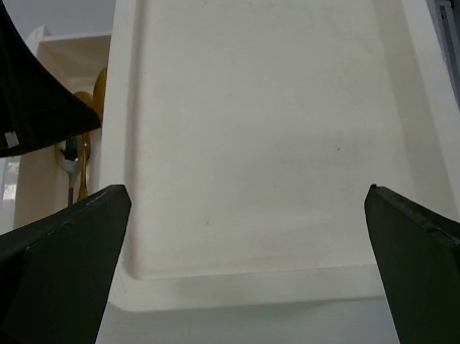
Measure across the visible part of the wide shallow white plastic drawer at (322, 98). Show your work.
Actual size ≈ 20.0 cm
Opposite edges: (104, 122), (450, 85)
Size in the image = √((450 - 104)² + (122 - 85)²) = 348 px
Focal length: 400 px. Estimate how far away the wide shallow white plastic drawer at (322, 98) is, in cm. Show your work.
Distance from the camera = focal length × actual size / size in the image = 400 × 20.0 / 348 = 23.0 cm
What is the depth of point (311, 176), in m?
0.23
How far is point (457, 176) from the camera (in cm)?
19.9
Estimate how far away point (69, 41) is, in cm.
38.0
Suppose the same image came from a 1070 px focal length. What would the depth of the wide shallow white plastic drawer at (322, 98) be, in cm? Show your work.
Distance from the camera = focal length × actual size / size in the image = 1070 × 20.0 / 348 = 61.5 cm
